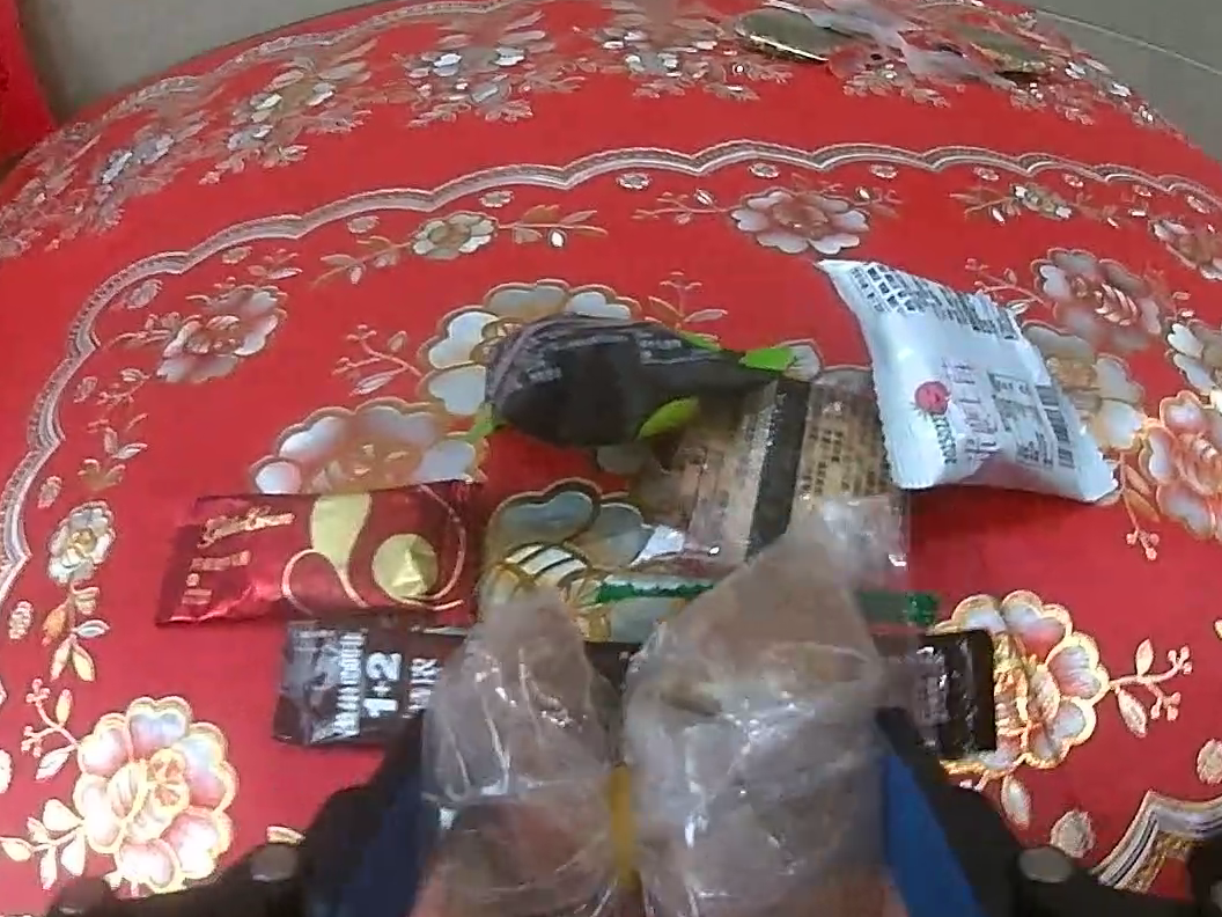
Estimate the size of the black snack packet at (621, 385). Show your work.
Real size ~ 4.7 cm
Edge pixels: (487, 372), (728, 396)
Apparent size = sqrt((728 - 487)**2 + (396 - 372)**2) = 242 px
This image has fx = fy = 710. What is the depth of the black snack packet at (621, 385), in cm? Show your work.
Depth = focal length * real size / apparent size = 710 * 4.7 / 242 = 13.8 cm
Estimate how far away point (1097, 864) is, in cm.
11.9
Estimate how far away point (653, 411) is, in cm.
13.4
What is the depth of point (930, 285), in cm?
15.8
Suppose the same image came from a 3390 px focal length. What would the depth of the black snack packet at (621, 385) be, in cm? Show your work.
Depth = focal length * real size / apparent size = 3390 * 4.7 / 242 = 65.8 cm
